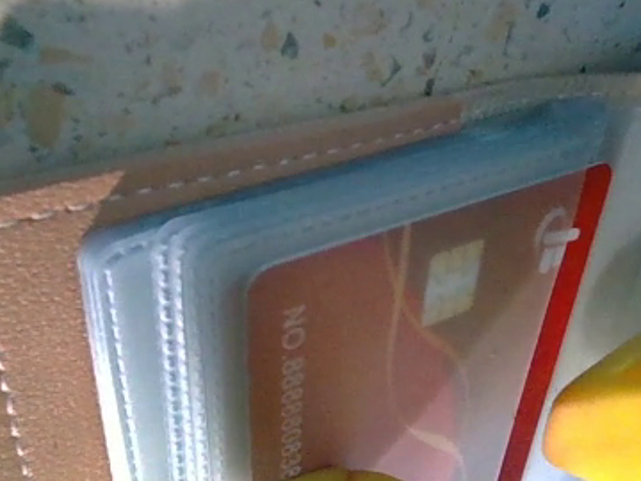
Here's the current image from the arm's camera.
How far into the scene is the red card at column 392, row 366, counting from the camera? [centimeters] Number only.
8.8
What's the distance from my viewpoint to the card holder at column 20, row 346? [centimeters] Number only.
6.7
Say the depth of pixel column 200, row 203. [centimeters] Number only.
6.9
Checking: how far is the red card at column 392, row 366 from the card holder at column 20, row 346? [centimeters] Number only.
4.4
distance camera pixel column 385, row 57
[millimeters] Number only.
78
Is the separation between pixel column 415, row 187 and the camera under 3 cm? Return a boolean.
False
